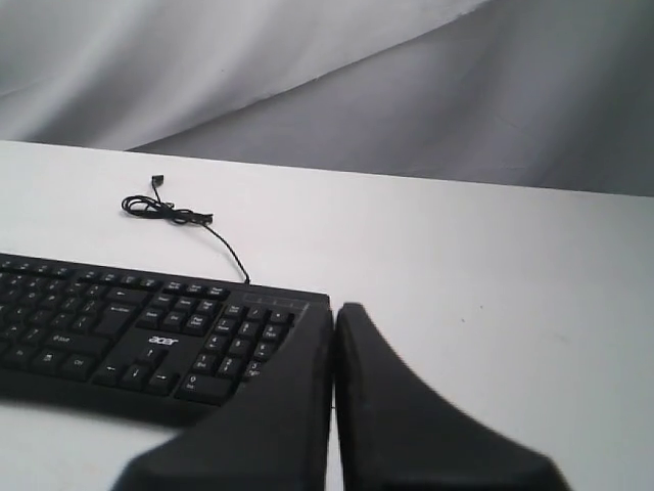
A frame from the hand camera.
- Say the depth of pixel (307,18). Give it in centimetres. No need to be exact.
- 87 cm
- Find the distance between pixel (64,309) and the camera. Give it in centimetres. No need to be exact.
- 41 cm
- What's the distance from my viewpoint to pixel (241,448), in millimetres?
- 58 mm
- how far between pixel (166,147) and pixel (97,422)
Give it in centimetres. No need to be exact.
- 79 cm
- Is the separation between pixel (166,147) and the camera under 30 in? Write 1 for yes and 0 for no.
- 0
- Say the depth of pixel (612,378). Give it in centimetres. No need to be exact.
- 38 cm
